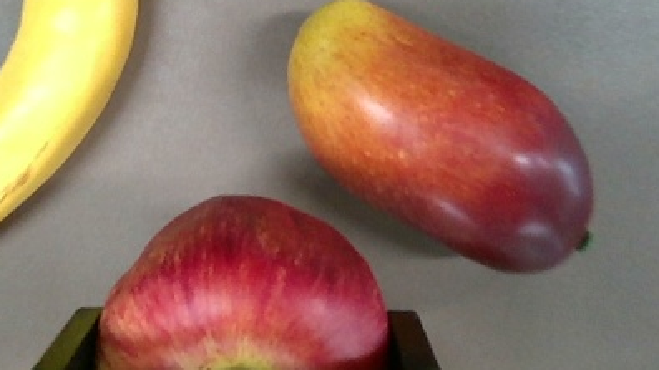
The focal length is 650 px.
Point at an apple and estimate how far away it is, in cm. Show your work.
Pixel: (241, 349)
Opposite edges: (98, 350), (385, 350)
Span in the image = 385 - 98 = 287 px
Physical span ~ 6.2 cm
Distance = focal length * physical span / span in the image = 650 * 6.2 / 287 = 14.0 cm
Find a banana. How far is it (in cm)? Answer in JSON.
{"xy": [50, 90], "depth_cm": 21.9}
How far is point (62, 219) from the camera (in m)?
0.260
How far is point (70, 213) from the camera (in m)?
0.259
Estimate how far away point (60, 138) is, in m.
0.224
